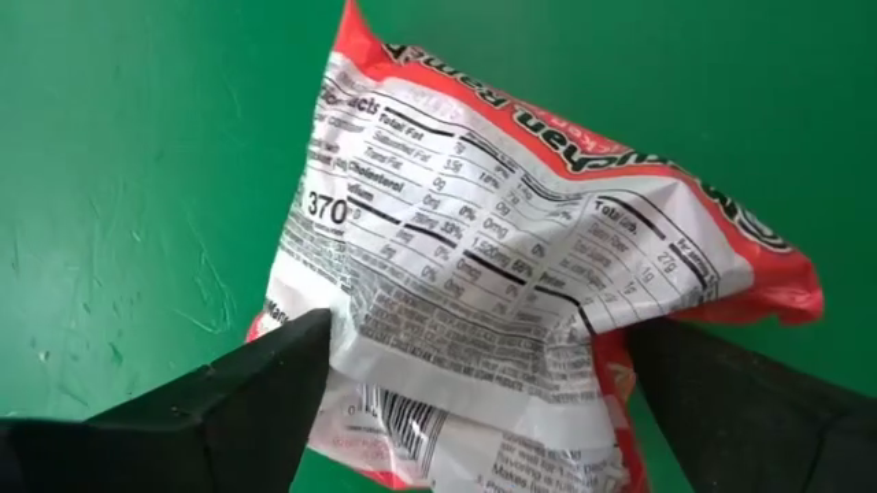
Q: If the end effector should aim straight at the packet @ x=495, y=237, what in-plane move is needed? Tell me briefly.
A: 0.0 cm right and 2.8 cm up in the gripper frame.
